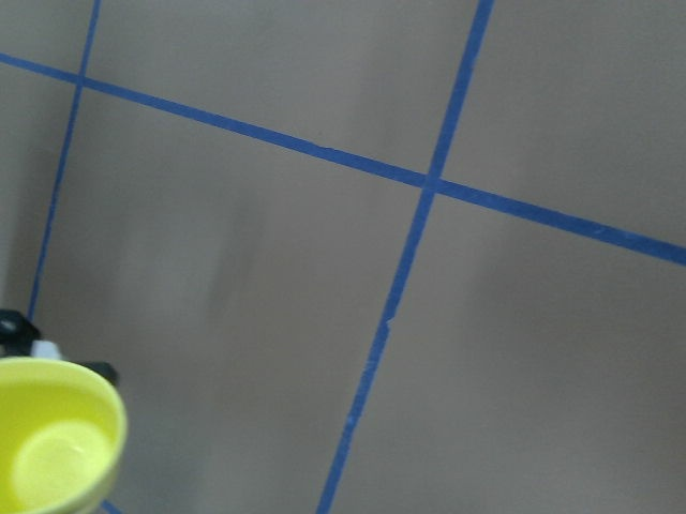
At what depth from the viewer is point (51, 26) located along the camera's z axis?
539 millimetres

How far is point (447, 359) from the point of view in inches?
13.46

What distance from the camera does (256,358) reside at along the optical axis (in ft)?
1.358

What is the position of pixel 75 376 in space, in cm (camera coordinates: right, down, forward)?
(-13.6, 6.1, 25.4)

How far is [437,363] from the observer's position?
0.345 metres

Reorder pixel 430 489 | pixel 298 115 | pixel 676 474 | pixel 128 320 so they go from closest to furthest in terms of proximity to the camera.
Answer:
pixel 676 474 → pixel 430 489 → pixel 298 115 → pixel 128 320

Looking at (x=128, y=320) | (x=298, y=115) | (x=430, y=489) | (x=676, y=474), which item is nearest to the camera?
(x=676, y=474)

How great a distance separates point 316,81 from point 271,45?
0.183 ft

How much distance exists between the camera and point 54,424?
25.9 cm

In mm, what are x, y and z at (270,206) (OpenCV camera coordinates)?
(-58, -41, 408)

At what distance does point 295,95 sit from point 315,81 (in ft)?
0.067

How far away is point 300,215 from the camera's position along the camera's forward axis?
395mm

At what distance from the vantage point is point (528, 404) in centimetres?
31.8

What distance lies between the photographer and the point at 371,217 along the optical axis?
367mm

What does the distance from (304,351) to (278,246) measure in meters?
0.087

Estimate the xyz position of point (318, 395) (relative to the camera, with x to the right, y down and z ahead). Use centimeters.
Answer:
(-1.8, 10.9, 38.7)

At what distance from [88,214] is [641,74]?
0.493 meters

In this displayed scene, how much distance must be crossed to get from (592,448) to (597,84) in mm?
221

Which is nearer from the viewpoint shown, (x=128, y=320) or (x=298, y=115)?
(x=298, y=115)

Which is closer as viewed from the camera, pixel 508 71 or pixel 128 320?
pixel 508 71

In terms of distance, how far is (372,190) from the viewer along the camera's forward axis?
1.204 ft

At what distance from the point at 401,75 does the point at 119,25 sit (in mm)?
310
